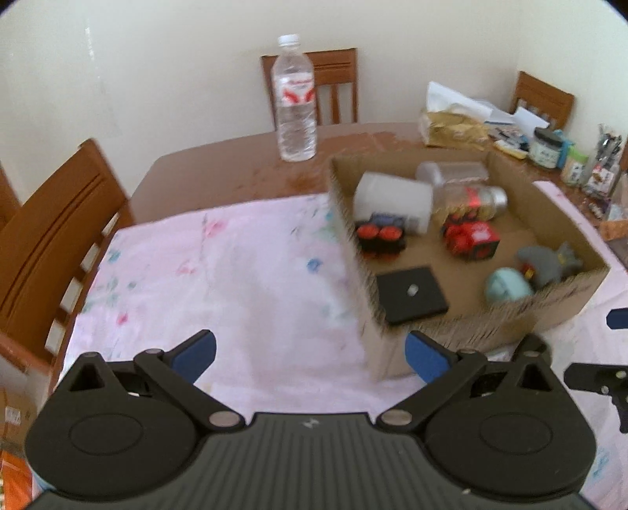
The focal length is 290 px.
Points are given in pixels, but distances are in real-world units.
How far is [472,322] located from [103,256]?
45.2 cm

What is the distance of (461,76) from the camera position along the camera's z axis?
107.0cm

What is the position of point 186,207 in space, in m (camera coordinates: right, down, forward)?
(-0.190, -0.086, 0.415)

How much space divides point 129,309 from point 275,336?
6.81 inches

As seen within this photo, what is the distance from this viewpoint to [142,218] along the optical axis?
16.17 inches

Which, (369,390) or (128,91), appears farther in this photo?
(128,91)

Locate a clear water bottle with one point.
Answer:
(296, 102)

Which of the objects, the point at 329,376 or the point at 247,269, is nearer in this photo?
the point at 329,376

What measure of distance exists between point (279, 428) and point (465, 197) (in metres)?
0.31

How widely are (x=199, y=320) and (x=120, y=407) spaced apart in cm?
21.7

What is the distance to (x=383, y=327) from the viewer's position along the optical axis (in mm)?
163

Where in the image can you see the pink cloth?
(219,267)

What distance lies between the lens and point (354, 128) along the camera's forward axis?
0.59 metres

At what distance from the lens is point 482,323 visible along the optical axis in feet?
0.55

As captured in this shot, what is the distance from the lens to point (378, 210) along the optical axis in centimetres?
29.0

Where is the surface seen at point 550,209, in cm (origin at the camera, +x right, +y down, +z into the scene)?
(27.6, -6.3, 24.8)

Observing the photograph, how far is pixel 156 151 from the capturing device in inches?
45.46

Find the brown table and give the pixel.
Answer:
(219,173)

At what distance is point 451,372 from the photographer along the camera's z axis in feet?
0.26

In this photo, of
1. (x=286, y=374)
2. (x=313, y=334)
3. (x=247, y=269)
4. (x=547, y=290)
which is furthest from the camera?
(x=247, y=269)
